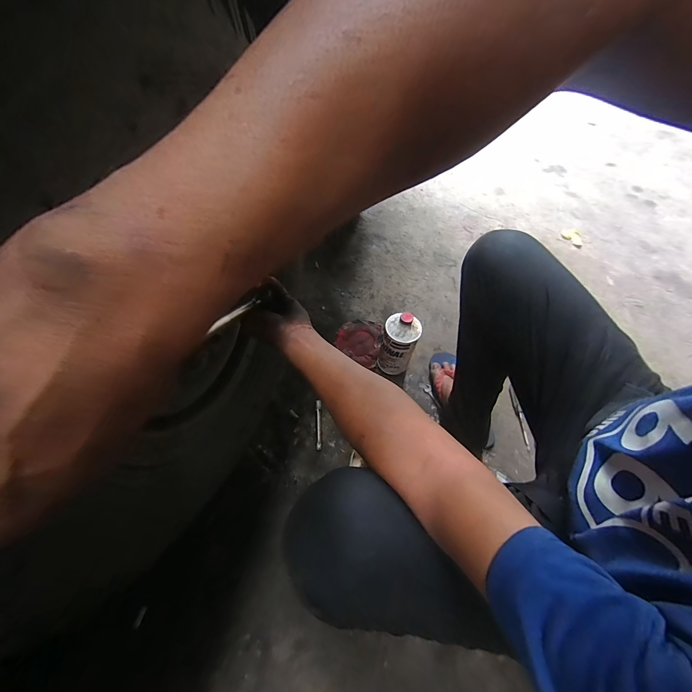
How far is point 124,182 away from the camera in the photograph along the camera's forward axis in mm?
97

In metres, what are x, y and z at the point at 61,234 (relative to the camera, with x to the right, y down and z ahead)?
(-0.083, -0.032, 0.090)

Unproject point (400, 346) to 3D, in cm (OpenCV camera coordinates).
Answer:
(12.9, 0.2, 73.4)

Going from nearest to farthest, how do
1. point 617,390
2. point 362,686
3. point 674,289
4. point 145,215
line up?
point 145,215, point 617,390, point 362,686, point 674,289

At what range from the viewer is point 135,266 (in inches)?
3.87

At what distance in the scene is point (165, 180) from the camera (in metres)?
0.098

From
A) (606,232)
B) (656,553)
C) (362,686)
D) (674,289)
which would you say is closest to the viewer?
(656,553)

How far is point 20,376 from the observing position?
99 mm

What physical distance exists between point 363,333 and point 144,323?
824 mm

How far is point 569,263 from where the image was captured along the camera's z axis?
1145 mm

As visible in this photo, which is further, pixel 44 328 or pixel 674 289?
pixel 674 289

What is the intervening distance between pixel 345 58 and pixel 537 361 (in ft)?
1.583

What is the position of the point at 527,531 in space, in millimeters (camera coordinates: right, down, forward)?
(120, 123, 206)

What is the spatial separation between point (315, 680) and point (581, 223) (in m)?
1.627

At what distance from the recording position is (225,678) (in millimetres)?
530

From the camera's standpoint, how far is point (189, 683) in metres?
0.524

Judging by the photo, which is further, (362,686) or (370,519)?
(362,686)

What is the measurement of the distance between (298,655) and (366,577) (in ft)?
1.630

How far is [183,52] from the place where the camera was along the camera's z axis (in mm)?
266

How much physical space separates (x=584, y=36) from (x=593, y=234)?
56.90 inches

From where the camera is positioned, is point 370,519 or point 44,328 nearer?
point 44,328

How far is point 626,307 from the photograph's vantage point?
1025mm

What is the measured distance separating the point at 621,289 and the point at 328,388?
122.5 centimetres
